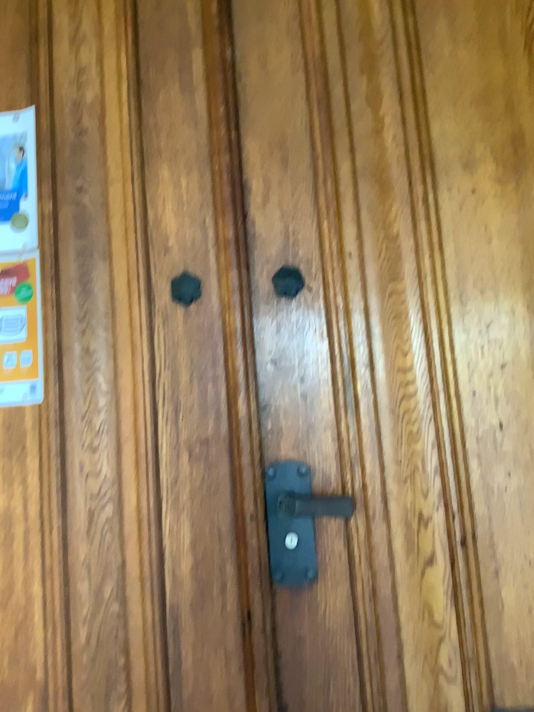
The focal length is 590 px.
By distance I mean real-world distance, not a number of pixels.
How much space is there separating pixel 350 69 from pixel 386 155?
0.20 metres

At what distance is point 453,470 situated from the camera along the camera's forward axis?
106cm

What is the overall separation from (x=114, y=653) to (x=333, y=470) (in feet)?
1.75

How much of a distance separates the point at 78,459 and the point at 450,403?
707 millimetres

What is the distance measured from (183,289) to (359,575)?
0.63 meters

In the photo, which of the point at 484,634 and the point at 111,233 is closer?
the point at 484,634

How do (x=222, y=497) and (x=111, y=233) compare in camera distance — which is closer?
(x=222, y=497)

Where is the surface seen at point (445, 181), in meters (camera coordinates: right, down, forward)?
(0.35, -0.32, 1.14)

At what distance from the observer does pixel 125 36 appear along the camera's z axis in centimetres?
124

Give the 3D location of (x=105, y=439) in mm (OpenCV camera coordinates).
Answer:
(-311, 177, 1149)

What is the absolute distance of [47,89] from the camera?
48.1 inches

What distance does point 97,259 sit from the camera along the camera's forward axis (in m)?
1.20

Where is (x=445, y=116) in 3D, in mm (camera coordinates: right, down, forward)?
(352, -454, 1160)

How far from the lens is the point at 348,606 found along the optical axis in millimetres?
1067

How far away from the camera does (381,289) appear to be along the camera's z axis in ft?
3.73

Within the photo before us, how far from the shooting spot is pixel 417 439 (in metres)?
1.08

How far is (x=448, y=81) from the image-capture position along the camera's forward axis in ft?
3.83

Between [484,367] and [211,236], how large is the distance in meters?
0.58

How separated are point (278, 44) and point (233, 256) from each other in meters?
0.46

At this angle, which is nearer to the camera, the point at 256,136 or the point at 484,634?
the point at 484,634

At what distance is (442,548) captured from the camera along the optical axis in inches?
41.3
